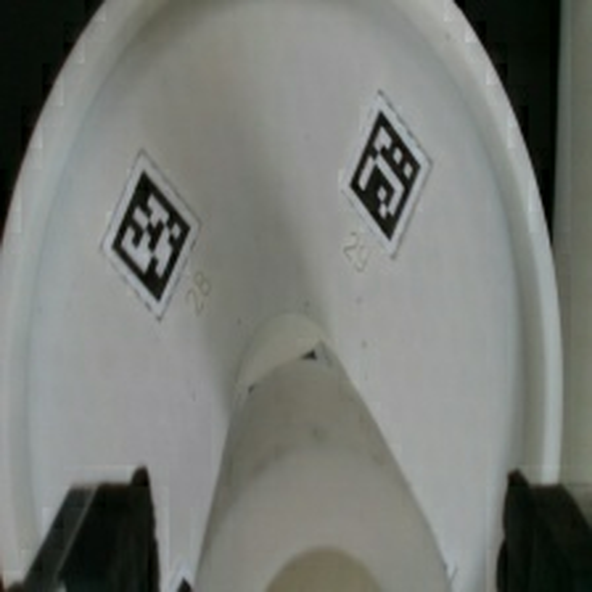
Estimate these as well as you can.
The spot at 225,432 from the spot at 397,524, distance? (in centimetres) Answer: 10.5 cm
What's the depth to the spot at 543,339? (in centimetres) Answer: 15.7 cm
Say which is more distant from the camera: the spot at 294,553 or the spot at 225,432. Answer: the spot at 225,432
From this vantage point, how far off is the spot at 212,244? (in centimetres) Answer: 15.3 cm
When you look at this photo, can you tell me which of the two, the spot at 397,524 or the spot at 122,302, is positioned farther away from the camera that took it? Answer: the spot at 122,302
Let me know the depth of the spot at 70,484. (in centimetres) Answer: 15.1 cm
